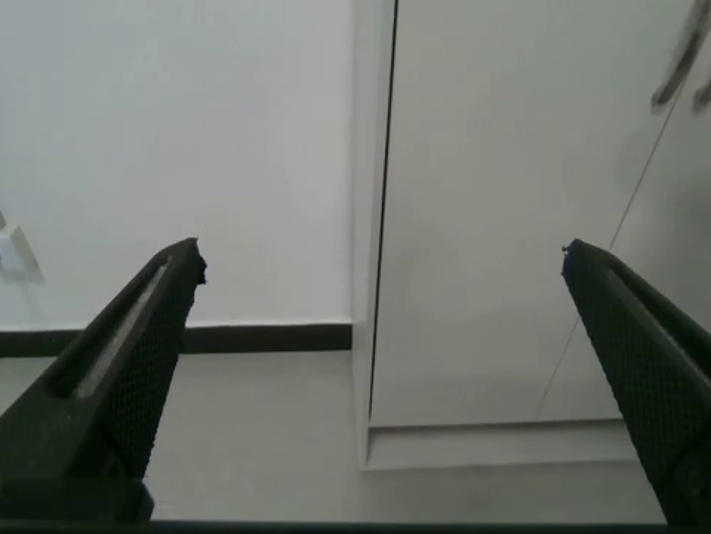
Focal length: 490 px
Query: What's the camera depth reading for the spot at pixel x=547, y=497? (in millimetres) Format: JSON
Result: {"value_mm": 678}
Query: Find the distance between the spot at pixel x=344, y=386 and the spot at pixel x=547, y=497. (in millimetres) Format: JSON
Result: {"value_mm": 334}
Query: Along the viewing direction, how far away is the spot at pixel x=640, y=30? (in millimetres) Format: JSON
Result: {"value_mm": 338}
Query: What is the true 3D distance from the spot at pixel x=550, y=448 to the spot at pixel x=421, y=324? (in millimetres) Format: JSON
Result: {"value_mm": 382}
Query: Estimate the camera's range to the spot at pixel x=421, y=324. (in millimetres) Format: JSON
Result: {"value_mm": 500}
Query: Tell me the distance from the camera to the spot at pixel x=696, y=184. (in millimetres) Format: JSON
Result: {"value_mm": 418}
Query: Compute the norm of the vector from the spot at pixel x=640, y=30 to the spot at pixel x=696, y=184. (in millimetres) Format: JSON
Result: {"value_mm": 156}
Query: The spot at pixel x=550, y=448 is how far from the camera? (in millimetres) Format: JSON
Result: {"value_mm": 724}
